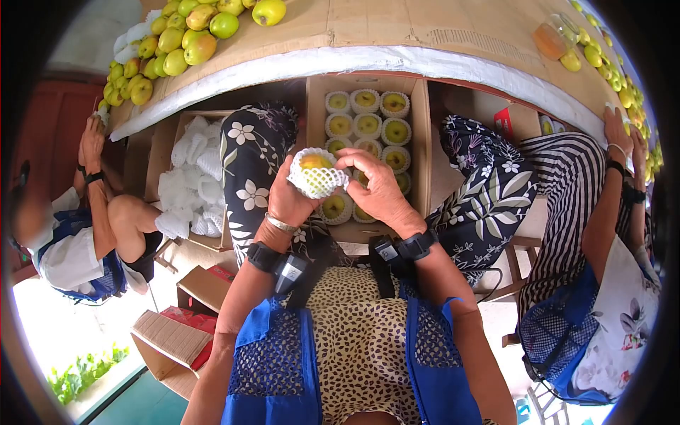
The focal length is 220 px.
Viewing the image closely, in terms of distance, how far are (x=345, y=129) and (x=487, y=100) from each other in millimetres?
533

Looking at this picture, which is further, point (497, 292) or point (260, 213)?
point (497, 292)

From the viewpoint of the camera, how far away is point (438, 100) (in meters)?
0.533

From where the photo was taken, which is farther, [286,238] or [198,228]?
[198,228]

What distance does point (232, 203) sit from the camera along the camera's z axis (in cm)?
31.7

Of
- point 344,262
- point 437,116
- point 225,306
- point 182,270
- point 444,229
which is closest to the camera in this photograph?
point 225,306

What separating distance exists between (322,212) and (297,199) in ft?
0.697

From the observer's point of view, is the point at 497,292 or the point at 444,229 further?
the point at 497,292

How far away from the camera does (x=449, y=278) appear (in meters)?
0.278

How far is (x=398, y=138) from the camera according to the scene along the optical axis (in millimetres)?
548

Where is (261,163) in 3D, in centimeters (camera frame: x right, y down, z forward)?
(-11.7, -8.6, 31.0)

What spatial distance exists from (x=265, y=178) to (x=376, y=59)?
0.249 meters

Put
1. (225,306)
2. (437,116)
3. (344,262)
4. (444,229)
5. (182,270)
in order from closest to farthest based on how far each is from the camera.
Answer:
(225,306), (444,229), (344,262), (437,116), (182,270)

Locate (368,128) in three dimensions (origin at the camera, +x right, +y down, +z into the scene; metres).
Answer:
(0.083, -0.248, 0.551)

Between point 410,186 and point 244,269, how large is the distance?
49.9 cm

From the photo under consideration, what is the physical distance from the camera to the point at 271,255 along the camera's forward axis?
308mm

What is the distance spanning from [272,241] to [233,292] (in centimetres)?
9.9

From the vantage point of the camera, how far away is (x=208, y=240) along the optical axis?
0.577 metres

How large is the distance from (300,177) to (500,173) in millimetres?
320

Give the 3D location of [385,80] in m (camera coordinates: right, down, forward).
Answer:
(0.122, -0.358, 0.464)

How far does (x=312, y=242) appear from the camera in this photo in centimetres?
40.0

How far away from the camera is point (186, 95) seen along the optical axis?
0.307 metres

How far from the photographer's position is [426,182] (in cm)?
42.8
